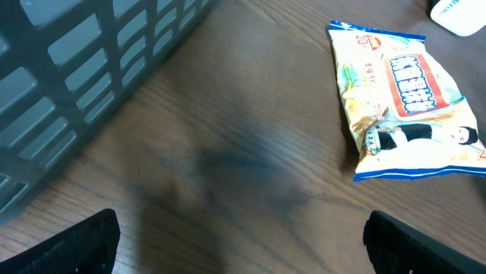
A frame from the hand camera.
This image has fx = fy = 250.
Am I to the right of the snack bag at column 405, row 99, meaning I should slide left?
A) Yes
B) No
B
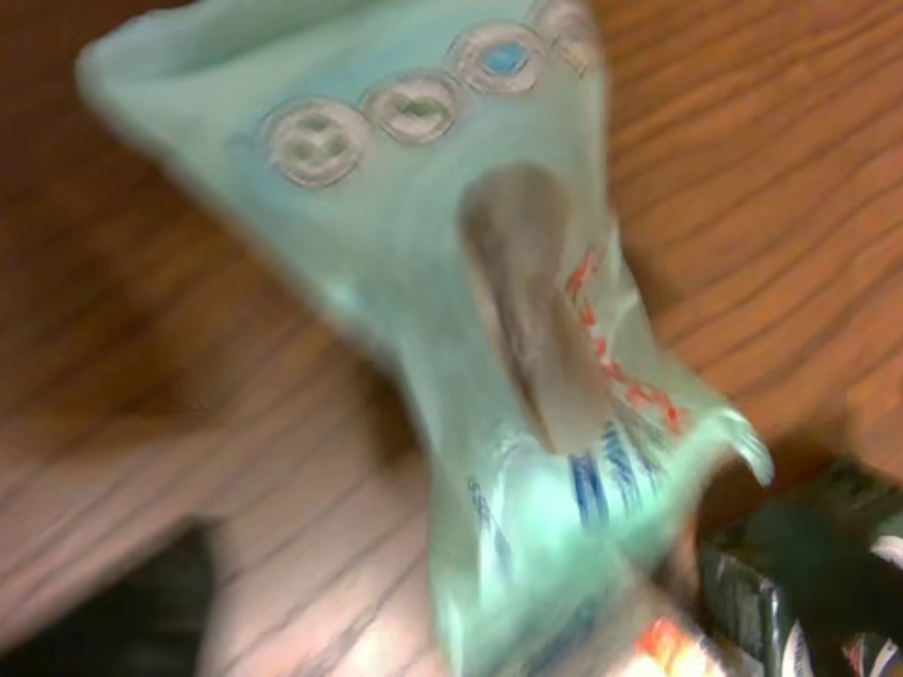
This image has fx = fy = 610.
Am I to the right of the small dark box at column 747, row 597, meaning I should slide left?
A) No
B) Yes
A
